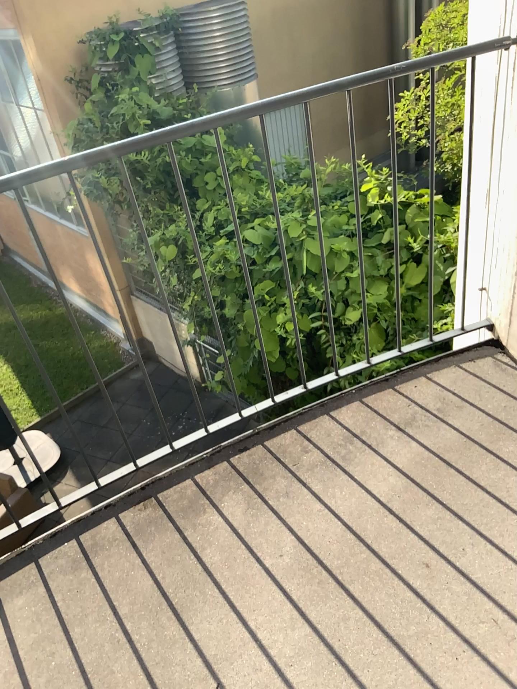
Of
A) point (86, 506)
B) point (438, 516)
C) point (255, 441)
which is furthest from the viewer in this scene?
point (255, 441)

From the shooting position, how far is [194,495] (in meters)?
1.80

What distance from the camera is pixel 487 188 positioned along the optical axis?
195cm

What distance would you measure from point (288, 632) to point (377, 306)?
309 cm

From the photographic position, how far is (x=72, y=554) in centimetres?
168

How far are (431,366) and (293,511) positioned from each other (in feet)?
2.54

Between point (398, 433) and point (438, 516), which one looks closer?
point (438, 516)

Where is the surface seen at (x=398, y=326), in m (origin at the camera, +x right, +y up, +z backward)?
(1.00, 0.12, -4.15)

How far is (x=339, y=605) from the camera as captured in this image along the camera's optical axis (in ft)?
4.72

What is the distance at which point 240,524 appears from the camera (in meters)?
1.68

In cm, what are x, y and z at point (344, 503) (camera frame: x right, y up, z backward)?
(25, -47, -168)

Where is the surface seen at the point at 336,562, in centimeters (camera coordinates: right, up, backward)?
(20, -58, -154)

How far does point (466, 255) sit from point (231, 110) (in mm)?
1208

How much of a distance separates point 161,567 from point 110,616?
17 centimetres

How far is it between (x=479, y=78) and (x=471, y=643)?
166 centimetres

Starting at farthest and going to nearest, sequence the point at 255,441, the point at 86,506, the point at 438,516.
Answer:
the point at 255,441
the point at 86,506
the point at 438,516

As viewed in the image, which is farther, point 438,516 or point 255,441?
point 255,441

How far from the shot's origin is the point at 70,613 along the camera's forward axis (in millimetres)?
1530

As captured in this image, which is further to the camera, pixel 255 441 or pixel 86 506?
pixel 255 441

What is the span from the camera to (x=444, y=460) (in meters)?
1.75

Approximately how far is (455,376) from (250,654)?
1154 mm

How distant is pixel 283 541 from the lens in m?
1.61

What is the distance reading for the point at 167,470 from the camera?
1.90m
